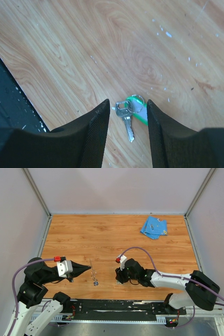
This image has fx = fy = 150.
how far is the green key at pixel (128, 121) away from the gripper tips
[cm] Around 4.9 centimetres.
